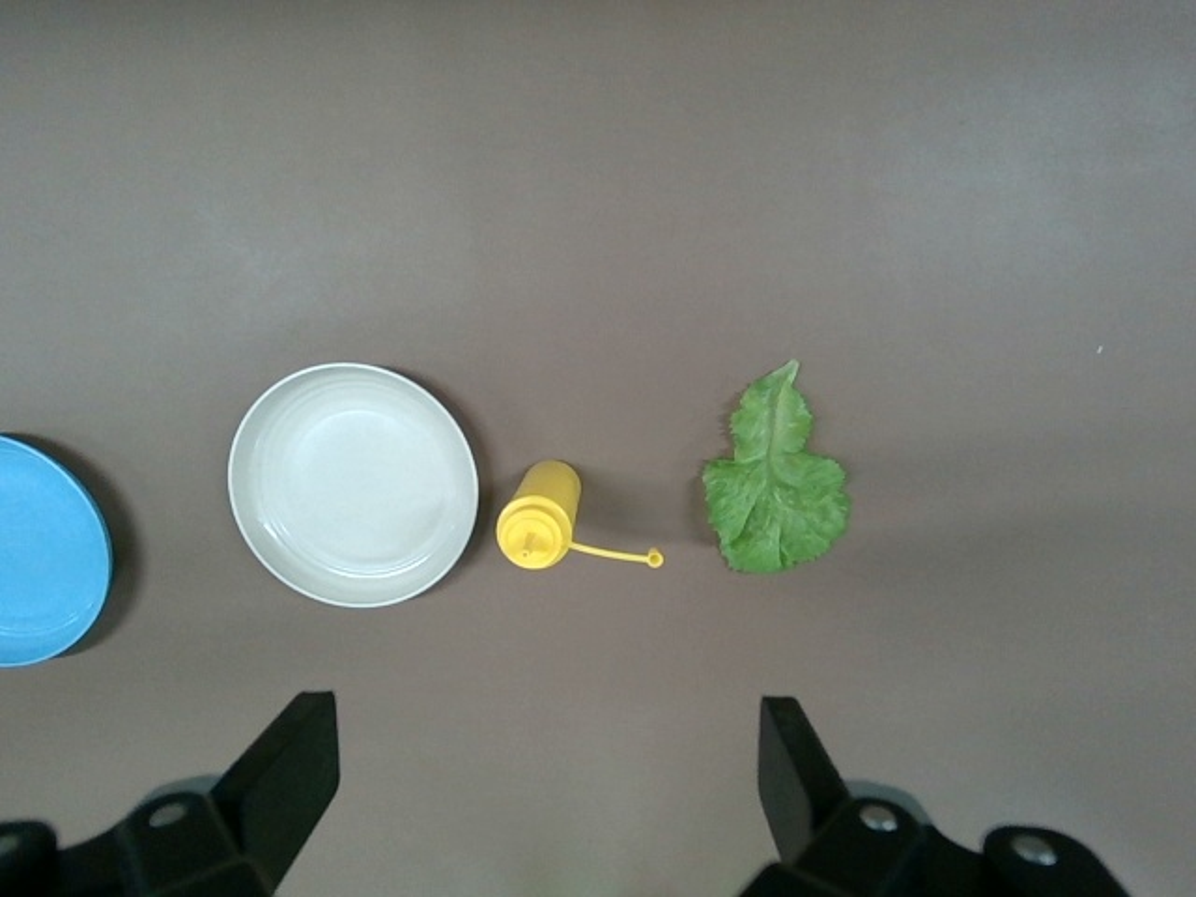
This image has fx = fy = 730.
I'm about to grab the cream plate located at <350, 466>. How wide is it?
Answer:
19.7 centimetres
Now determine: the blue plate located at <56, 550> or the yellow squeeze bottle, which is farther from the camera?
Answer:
the blue plate
